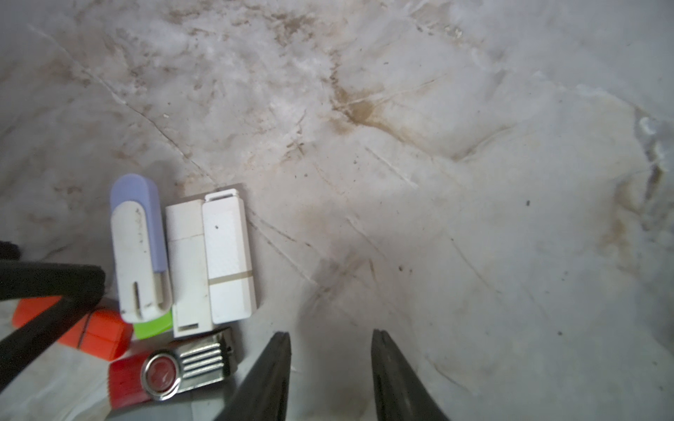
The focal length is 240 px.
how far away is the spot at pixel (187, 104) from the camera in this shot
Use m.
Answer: 0.129
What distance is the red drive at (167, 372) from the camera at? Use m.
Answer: 0.099
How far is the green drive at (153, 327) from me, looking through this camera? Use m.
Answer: 0.104
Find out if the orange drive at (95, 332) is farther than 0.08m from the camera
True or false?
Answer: True
